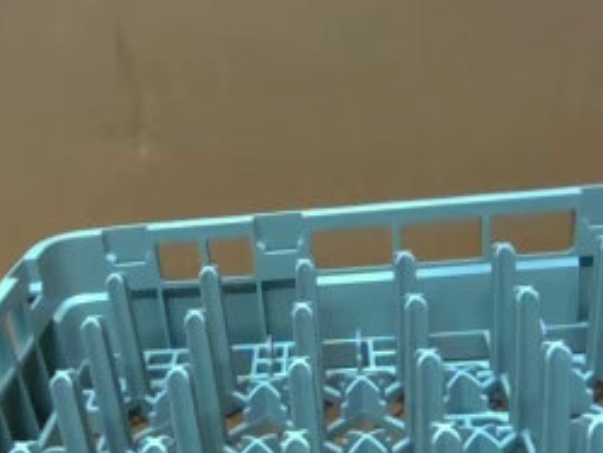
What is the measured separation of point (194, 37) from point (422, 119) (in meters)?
0.174

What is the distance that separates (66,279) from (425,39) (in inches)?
11.61

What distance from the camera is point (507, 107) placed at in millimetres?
581

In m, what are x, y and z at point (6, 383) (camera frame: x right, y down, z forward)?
(-0.152, 0.080, 0.386)

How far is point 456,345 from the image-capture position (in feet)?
1.605

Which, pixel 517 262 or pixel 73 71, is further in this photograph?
pixel 73 71

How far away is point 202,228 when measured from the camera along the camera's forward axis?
0.474 meters

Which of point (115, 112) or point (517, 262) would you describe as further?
point (115, 112)

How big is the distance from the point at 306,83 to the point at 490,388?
261 millimetres

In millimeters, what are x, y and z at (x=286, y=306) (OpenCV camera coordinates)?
(-10, 50, 491)

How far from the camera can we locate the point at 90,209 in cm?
62.5

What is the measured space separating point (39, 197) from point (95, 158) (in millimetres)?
59

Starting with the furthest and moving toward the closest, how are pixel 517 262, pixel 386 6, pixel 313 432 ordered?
pixel 386 6 > pixel 517 262 > pixel 313 432

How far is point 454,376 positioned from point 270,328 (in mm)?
125

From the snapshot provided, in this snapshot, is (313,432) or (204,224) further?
(204,224)

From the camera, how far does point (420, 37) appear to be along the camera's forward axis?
568 mm

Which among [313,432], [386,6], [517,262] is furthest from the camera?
[386,6]

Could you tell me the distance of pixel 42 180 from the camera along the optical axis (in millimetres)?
618

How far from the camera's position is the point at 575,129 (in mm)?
584

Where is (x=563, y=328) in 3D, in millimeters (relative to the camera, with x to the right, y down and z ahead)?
(155, 62, 482)

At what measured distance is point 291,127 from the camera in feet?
1.951

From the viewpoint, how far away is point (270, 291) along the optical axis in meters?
0.488

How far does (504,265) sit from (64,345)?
0.262m
